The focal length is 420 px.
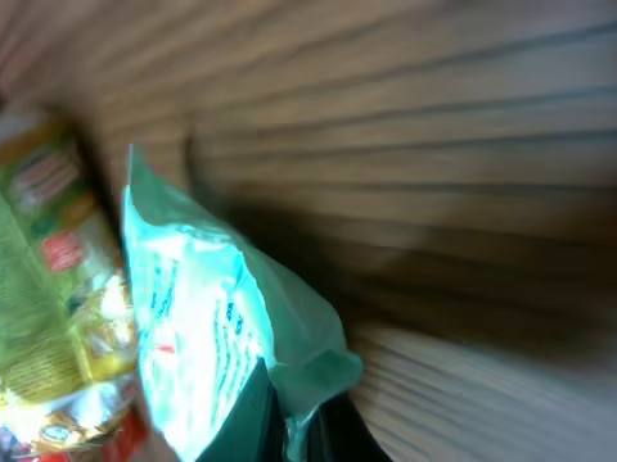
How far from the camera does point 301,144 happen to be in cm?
9.4

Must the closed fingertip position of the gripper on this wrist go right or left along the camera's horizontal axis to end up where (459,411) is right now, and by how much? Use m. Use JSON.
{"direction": "right", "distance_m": 0.038}

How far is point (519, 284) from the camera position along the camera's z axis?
7.6 centimetres

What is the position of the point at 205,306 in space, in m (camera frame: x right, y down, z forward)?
(-0.026, 0.019, 0.105)

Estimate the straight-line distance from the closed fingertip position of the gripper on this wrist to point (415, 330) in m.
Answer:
0.030

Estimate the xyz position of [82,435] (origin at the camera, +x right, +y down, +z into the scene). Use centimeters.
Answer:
(-9.7, 8.9, 17.6)

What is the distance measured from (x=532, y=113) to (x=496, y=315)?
0.039m

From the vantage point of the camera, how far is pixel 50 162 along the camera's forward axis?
0.480 ft

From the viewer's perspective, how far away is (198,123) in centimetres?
11.3

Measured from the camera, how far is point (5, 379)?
0.160 m

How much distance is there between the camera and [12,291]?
14.8cm

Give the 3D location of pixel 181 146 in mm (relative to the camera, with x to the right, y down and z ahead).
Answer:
(-37, -25, 121)

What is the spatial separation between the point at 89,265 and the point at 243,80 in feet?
0.347

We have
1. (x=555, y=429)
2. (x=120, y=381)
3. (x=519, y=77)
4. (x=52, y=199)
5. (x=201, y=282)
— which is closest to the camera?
(x=519, y=77)

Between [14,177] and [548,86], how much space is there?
0.150 m

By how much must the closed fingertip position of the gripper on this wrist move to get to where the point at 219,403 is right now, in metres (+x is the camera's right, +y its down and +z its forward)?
(-0.020, 0.012, 0.015)

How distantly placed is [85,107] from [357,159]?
11.2 cm

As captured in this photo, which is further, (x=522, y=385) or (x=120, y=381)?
(x=120, y=381)

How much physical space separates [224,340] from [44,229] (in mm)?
87

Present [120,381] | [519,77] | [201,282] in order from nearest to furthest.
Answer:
[519,77] → [201,282] → [120,381]

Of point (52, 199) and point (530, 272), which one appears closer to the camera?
point (530, 272)

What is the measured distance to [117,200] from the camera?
0.160m

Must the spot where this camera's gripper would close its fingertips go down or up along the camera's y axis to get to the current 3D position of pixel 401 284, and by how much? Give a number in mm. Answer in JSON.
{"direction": "up", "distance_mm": 23}

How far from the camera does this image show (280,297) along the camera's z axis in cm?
8.5

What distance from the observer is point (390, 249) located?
9.1cm

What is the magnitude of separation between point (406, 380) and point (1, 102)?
21.9 centimetres

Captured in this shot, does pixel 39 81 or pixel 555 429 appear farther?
pixel 39 81
